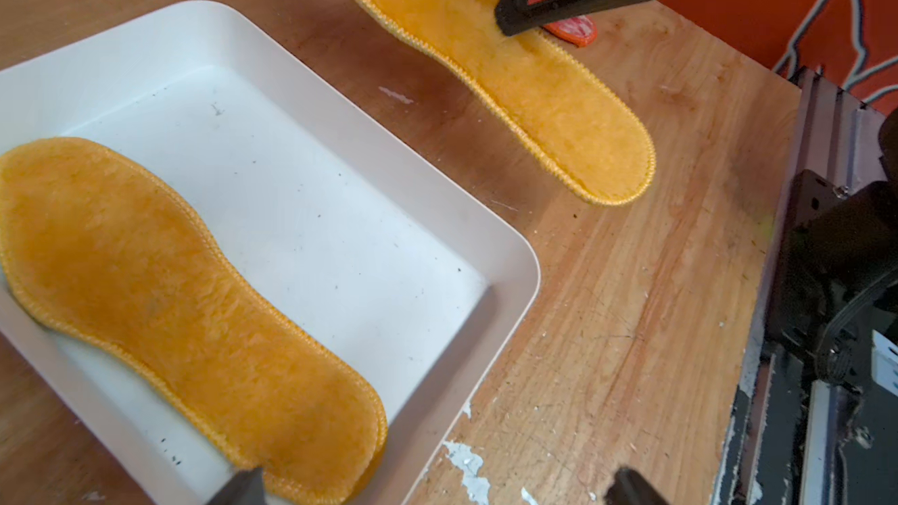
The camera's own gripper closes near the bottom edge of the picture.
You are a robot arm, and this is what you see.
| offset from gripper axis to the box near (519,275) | 49 mm right, 44 mm down |
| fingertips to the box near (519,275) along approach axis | 151 mm |
